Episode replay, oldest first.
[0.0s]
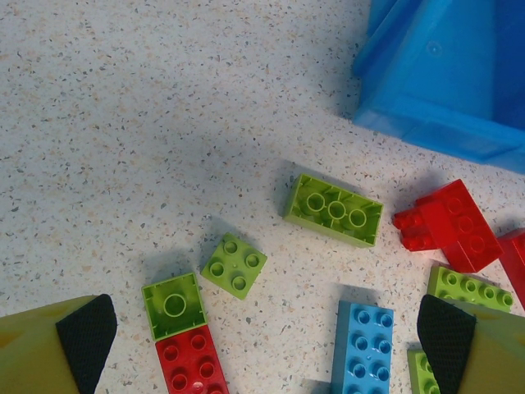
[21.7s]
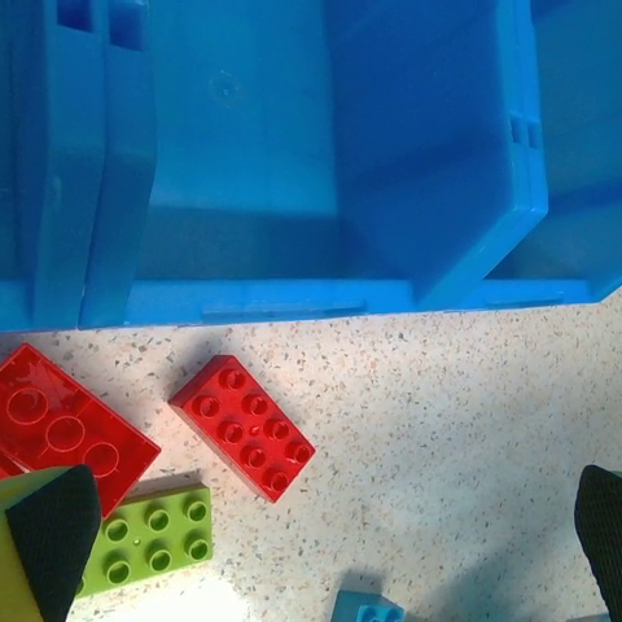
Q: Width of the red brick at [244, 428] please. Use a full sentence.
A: Side to side, the width of the red brick at [244, 428] is about 0.03 m.
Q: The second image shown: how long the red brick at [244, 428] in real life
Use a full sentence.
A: End to end, the red brick at [244, 428] spans about 0.07 m.
